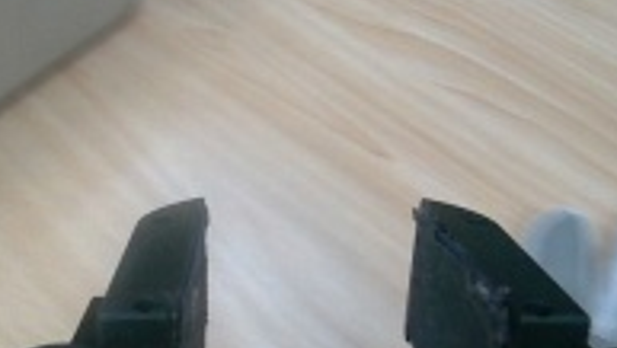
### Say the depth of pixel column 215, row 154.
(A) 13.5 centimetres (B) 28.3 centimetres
(B)

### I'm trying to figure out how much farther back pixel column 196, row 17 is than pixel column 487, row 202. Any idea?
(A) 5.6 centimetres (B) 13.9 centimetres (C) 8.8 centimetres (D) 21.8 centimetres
(A)

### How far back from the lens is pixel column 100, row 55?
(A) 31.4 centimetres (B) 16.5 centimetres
(A)

